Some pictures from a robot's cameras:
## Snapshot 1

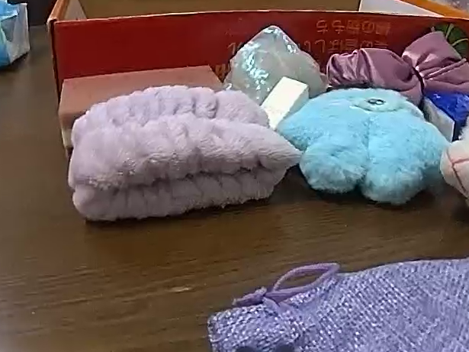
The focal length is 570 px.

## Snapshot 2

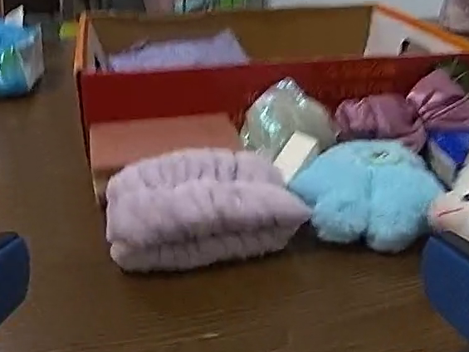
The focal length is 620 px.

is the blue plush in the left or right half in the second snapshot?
Right.
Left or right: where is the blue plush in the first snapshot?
Right.
